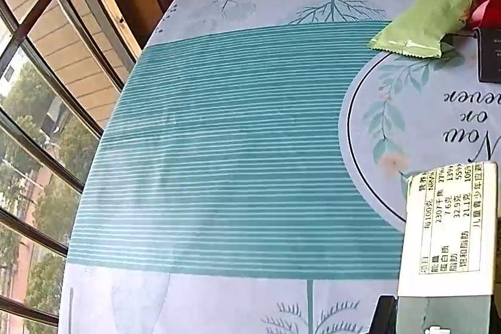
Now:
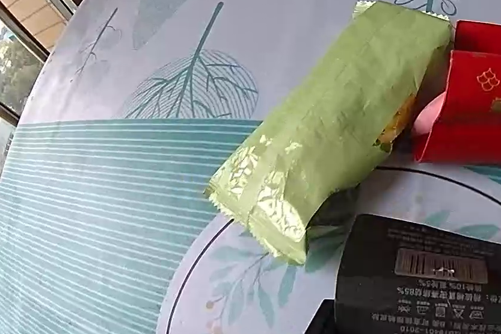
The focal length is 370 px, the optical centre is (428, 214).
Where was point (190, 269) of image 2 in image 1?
[364, 76]
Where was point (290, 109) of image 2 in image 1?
[415, 9]
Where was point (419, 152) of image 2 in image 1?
[476, 26]
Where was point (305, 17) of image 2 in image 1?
out of view
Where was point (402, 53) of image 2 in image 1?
out of view
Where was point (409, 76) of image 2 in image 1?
out of view
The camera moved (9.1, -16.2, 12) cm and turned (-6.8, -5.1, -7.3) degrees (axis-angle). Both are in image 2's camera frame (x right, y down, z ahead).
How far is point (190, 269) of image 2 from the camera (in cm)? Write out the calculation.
Match in image 1: (364, 76)
Lens distortion: too large to triangulate
Depth by eye ≈ 13.2 cm
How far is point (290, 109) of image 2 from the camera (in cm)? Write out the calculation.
Match in image 1: (415, 9)
Lens distortion: too large to triangulate
Depth by eye ≈ 13.6 cm
